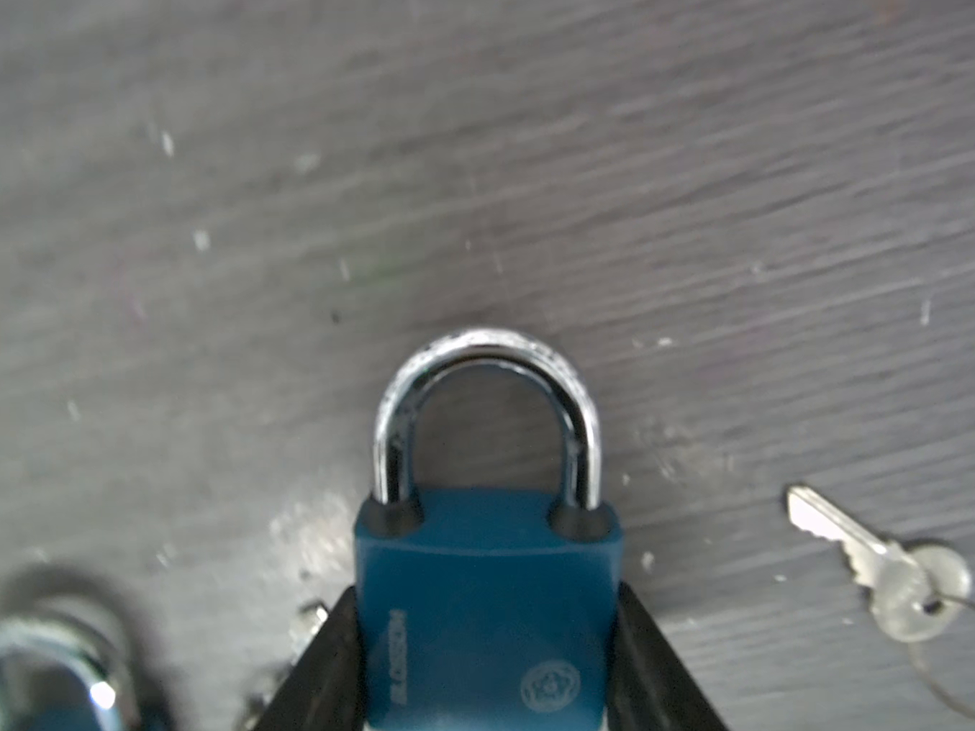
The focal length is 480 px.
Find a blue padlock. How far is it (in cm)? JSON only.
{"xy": [490, 571], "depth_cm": 7.7}
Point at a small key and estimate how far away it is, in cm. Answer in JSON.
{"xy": [907, 580], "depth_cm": 9.3}
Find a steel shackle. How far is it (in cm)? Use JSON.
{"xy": [53, 637], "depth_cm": 9.3}
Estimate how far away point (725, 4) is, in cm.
7.0
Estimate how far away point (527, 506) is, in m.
0.086
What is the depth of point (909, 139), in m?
0.074
